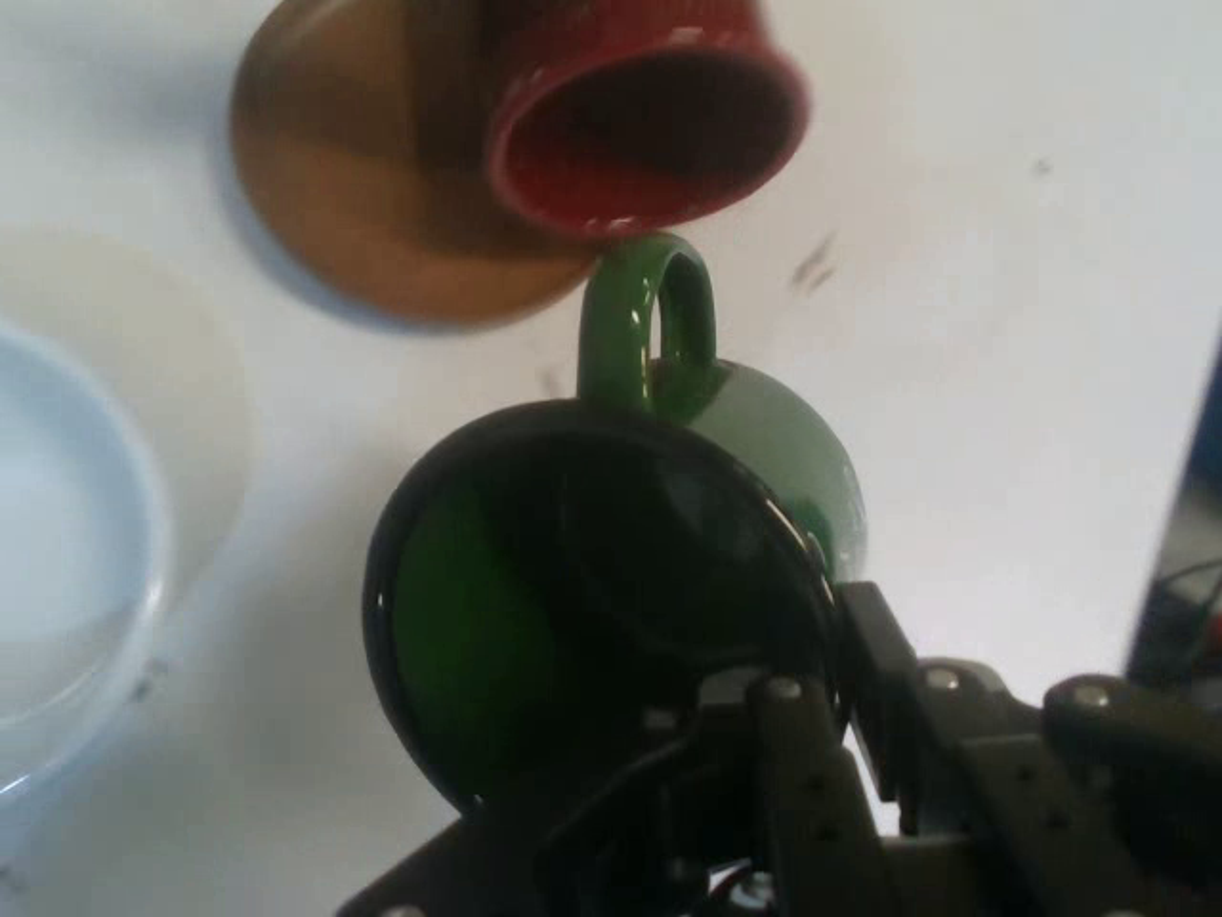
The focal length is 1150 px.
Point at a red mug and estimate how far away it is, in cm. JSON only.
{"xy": [640, 106], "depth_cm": 39.9}
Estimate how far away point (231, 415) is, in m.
0.40
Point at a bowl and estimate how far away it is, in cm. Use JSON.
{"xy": [67, 553], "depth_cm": 38.5}
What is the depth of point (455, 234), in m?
0.41
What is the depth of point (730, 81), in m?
0.37
